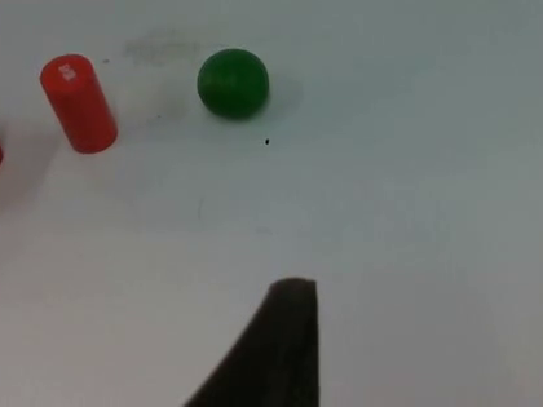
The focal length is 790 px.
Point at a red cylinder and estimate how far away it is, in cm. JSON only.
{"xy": [70, 83], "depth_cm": 43.5}
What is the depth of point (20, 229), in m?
0.445
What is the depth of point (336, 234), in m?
0.443
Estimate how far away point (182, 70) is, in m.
0.525
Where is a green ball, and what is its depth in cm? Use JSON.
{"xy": [233, 80], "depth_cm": 47.2}
